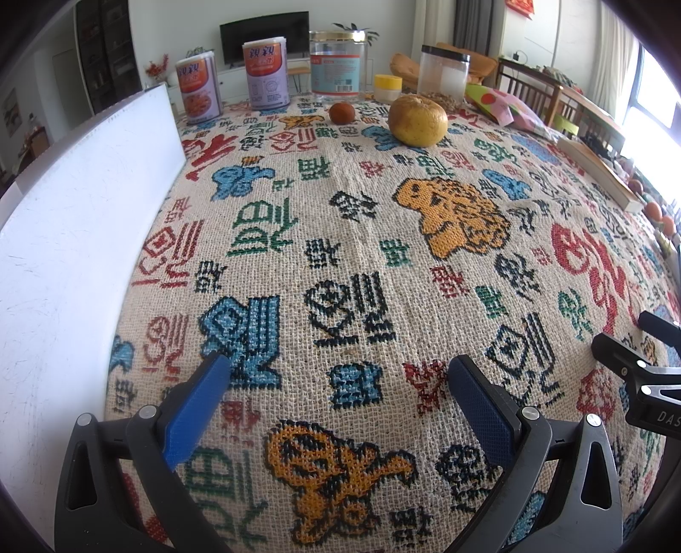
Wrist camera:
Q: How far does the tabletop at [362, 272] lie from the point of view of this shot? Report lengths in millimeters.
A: 143 millimeters
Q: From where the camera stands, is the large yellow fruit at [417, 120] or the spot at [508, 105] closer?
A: the large yellow fruit at [417, 120]
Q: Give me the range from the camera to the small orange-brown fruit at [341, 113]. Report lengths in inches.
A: 10.5 inches
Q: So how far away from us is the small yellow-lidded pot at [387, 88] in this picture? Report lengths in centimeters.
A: 33.6 centimeters
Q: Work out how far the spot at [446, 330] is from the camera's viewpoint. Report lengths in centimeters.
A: 12.3 centimeters
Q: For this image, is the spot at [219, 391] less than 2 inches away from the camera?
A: no
